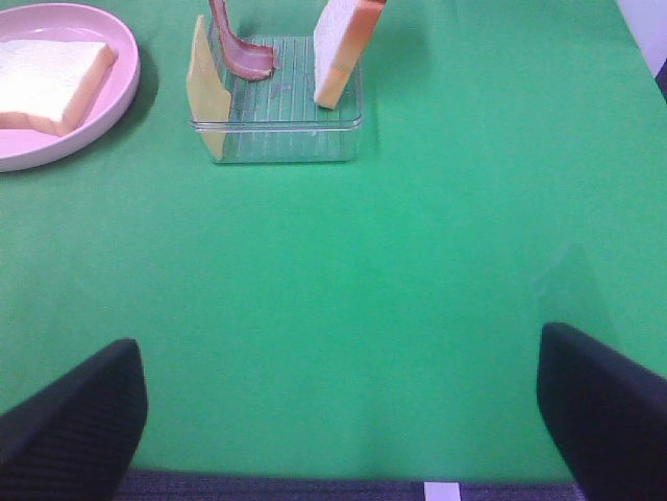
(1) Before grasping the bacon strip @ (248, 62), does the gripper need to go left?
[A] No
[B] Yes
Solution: B
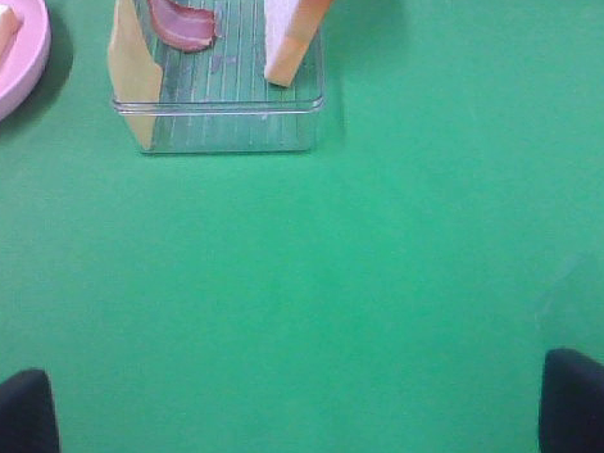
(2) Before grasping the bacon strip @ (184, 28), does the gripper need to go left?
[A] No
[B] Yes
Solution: B
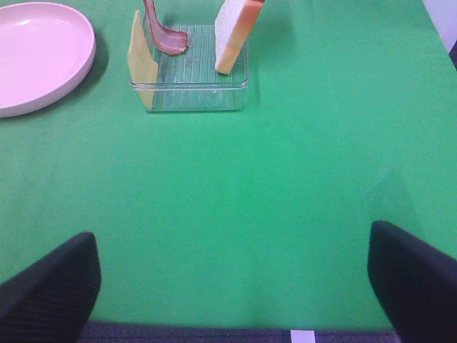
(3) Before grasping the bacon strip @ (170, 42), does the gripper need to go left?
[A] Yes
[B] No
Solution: A
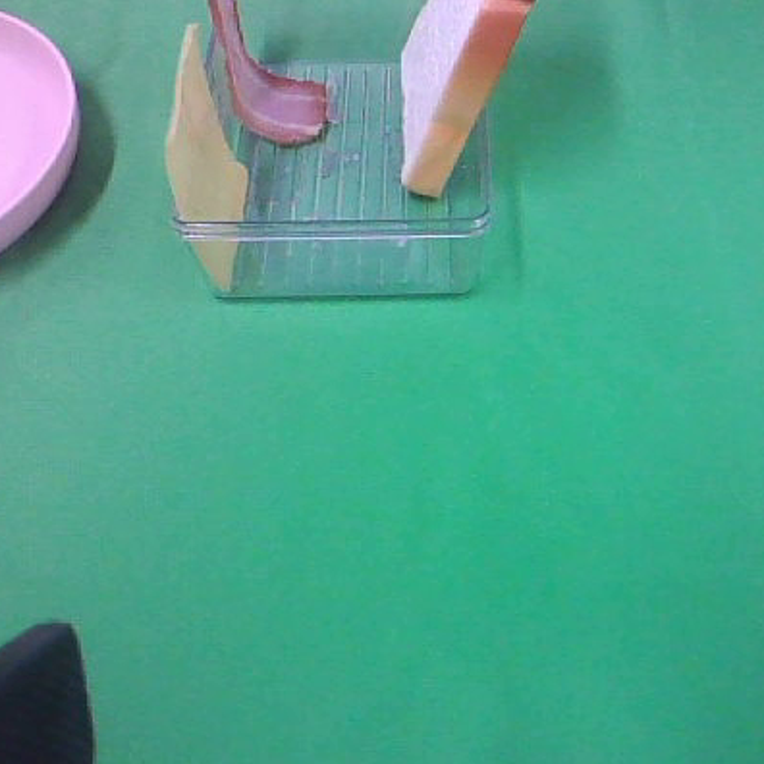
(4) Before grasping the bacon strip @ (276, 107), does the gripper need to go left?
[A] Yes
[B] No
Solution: A
